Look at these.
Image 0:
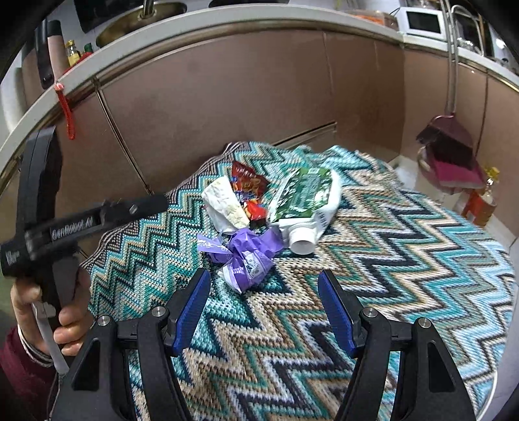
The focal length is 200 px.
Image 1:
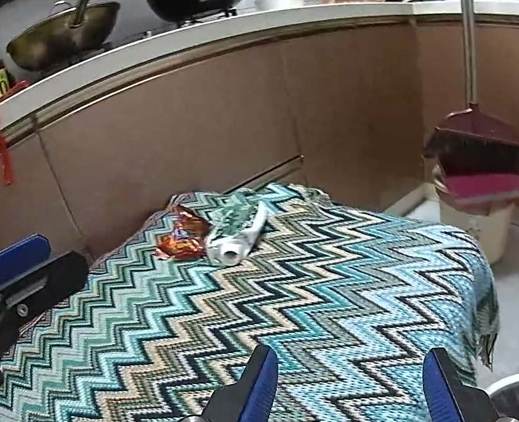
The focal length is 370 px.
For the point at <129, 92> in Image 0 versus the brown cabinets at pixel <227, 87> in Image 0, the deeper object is the brown cabinets at pixel <227, 87> in Image 0.
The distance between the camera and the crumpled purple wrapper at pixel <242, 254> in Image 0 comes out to 172 mm.
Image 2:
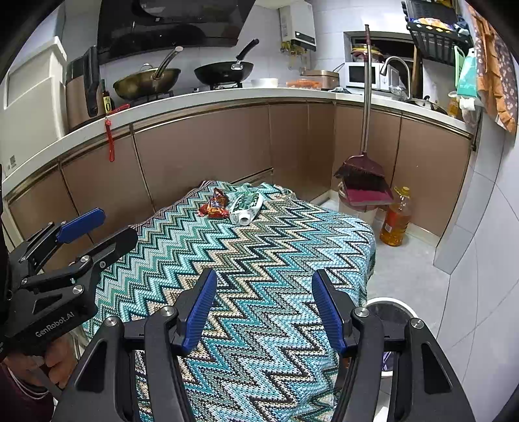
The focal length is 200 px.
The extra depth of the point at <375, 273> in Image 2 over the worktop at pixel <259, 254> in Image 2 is 479 mm.
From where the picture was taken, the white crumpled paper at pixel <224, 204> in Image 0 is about 224 mm away.
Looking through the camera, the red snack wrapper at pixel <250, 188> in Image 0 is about 253 mm away.
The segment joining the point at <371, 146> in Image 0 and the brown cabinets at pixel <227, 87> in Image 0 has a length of 672 mm.
